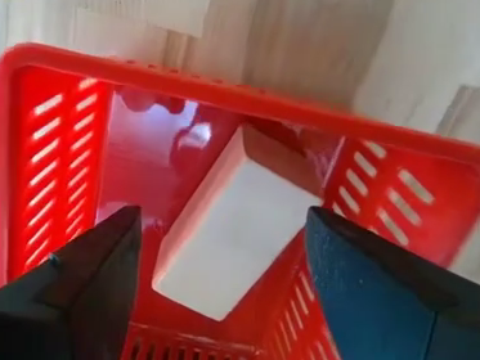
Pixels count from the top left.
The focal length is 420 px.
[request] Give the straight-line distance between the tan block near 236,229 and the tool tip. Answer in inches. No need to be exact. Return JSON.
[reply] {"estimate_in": 1}
